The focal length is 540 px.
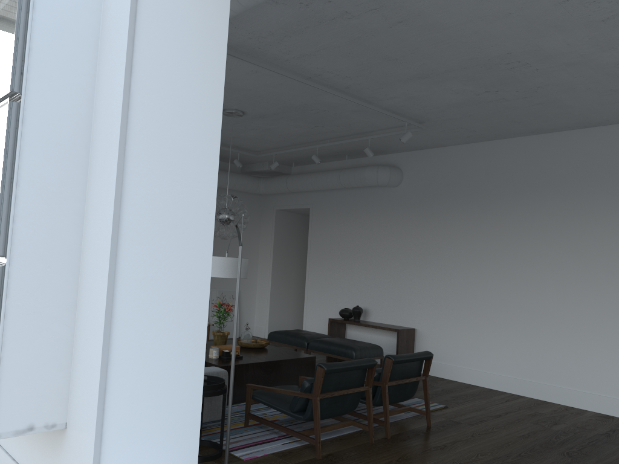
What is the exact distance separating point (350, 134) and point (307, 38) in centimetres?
306

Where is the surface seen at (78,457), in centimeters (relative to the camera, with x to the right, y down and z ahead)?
(-108, 106, 252)

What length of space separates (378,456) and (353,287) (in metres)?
4.59

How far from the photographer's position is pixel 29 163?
2.54 m

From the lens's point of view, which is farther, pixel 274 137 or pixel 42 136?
pixel 274 137

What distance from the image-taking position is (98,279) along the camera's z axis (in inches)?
99.7

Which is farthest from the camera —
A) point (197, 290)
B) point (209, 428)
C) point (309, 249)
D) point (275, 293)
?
point (275, 293)

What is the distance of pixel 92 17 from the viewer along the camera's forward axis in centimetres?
274

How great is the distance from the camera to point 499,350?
22.3 feet

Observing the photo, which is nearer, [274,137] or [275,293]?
[274,137]

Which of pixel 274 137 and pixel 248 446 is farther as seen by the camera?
pixel 274 137

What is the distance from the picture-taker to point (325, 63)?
473 cm

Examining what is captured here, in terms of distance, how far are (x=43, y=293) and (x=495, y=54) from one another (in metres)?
3.72

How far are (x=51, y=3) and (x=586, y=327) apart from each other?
6024 mm

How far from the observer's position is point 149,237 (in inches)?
67.0

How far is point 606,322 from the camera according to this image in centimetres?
594

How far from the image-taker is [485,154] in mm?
7167

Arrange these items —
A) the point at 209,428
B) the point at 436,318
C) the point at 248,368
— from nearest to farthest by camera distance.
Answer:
the point at 209,428
the point at 248,368
the point at 436,318

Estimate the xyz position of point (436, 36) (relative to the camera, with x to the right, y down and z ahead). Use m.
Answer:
(0.96, -1.48, 4.07)

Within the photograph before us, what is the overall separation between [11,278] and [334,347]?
4810mm

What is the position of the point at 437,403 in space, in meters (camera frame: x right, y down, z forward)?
(1.41, 1.89, 5.91)

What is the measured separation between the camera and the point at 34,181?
2550mm

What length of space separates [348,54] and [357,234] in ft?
14.6
